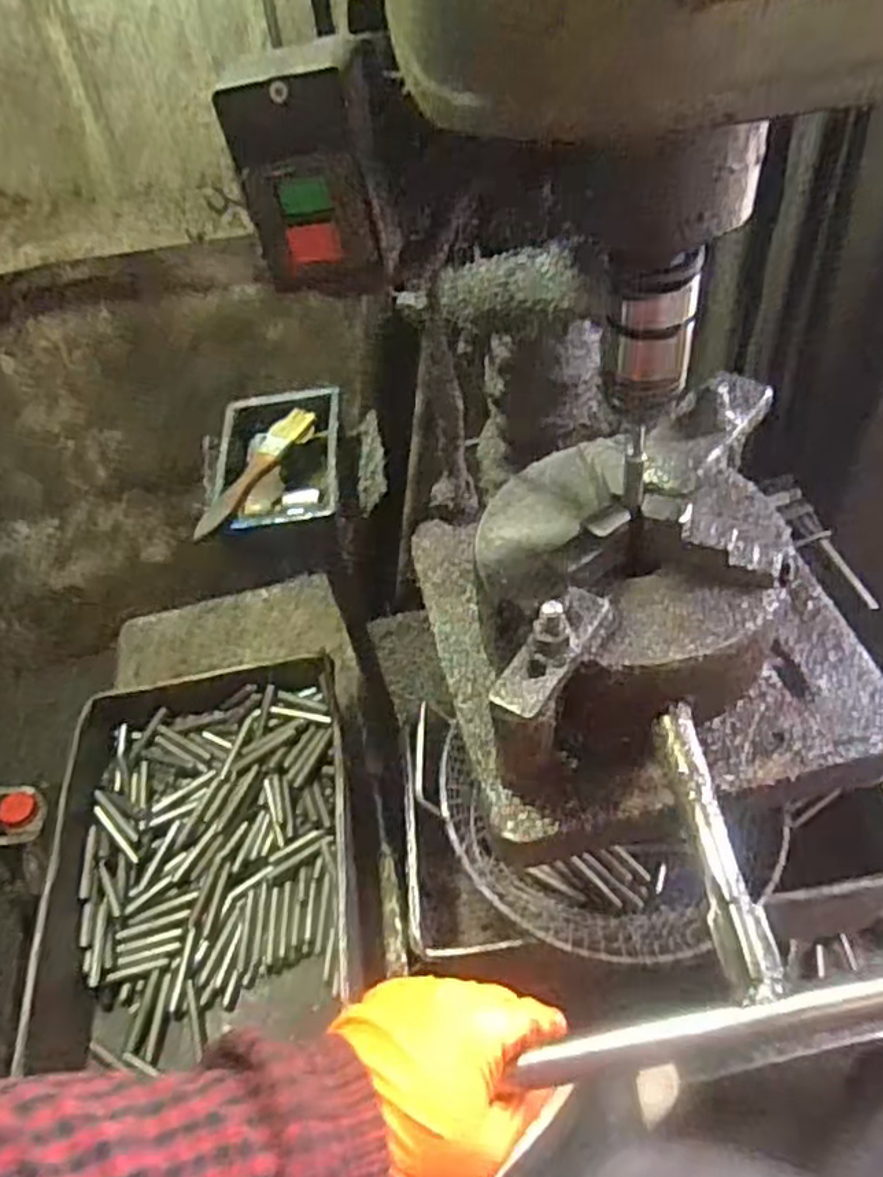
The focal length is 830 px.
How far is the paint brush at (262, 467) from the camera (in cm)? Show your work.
Opposite edges: (313, 412), (193, 539)
Actual size parallel to the image plane ≈ 13.6 cm
Size in the image = √((313 − 193)² + (539 − 412)²) = 175 px
Depth = focal length × actual size / size in the image = 830 × 13.6 / 175 = 64.5 cm
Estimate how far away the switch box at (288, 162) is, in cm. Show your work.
Opposite edges: (329, 34), (327, 290)
Actual size parallel to the image plane ≈ 11.1 cm
Size in the image = √((329 − 327)² + (290 − 34)²) = 256 px
Depth = focal length × actual size / size in the image = 830 × 11.1 / 256 = 36.0 cm
